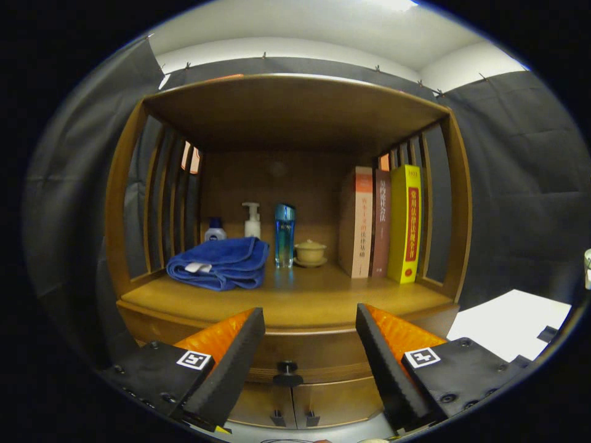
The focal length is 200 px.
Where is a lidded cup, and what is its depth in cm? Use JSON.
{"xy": [310, 253], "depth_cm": 50.5}
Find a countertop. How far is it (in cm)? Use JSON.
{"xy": [290, 301], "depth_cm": 29.9}
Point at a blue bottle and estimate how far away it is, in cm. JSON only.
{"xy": [284, 235], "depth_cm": 52.6}
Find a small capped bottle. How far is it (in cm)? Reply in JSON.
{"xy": [215, 230], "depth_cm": 51.2}
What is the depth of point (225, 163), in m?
0.545
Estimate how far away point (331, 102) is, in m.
0.284
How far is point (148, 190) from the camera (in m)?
0.283
